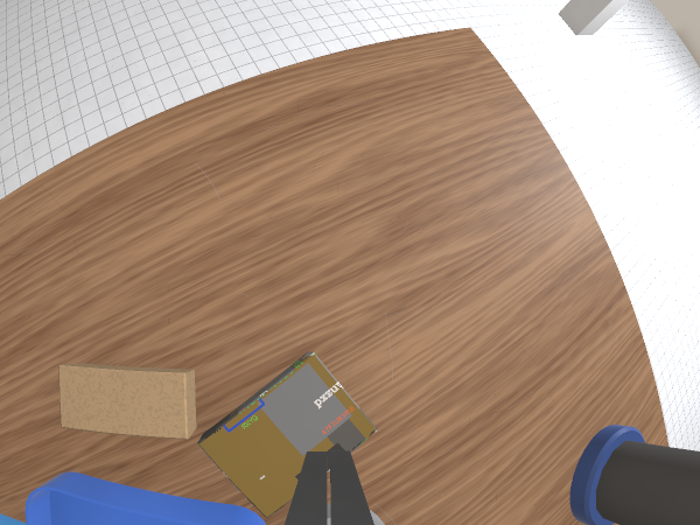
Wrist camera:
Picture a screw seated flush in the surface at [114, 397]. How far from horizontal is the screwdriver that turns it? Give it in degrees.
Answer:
90
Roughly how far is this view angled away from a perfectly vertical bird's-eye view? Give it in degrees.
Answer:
19
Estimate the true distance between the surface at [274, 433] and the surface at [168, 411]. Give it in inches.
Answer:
2
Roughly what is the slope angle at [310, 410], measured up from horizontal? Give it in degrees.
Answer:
0
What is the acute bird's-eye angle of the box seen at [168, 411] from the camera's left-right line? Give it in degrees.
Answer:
2
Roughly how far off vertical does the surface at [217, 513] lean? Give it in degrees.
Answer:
0
